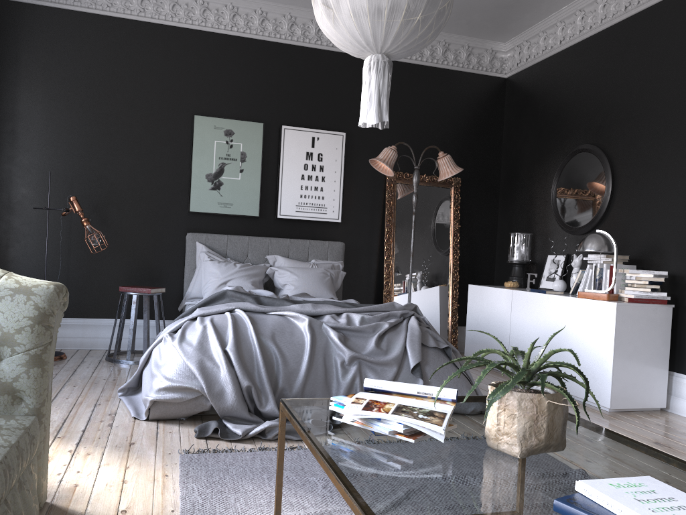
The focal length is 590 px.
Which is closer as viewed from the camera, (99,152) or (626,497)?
(626,497)

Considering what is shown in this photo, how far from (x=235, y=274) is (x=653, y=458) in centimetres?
471

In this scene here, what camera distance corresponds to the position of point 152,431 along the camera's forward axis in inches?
143

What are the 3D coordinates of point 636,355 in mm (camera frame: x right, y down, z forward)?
(2344, 683, 4740)

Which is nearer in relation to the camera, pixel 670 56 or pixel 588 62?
pixel 670 56

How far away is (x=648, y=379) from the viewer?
15.7ft

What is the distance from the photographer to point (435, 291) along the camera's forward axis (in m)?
7.27

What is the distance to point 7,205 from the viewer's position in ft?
19.8

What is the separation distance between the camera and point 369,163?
7126mm

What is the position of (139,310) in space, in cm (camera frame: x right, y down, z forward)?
(-221, 44, 644)

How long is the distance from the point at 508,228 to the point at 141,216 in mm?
4356

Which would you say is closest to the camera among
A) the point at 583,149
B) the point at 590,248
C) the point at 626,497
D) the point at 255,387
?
the point at 626,497

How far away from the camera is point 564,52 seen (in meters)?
6.49

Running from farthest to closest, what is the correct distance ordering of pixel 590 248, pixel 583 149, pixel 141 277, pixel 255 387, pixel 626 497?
pixel 141 277
pixel 583 149
pixel 590 248
pixel 255 387
pixel 626 497

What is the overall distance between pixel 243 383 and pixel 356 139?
13.4 feet

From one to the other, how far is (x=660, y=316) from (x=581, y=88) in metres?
2.66

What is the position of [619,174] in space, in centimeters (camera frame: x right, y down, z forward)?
(261, -89, 561)

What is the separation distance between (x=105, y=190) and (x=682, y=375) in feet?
18.8

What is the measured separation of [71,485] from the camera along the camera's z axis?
2747 millimetres

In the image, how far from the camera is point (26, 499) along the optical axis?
7.06 feet

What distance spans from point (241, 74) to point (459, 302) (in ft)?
12.4

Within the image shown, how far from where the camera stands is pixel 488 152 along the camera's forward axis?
7573mm

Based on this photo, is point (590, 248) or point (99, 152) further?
point (99, 152)
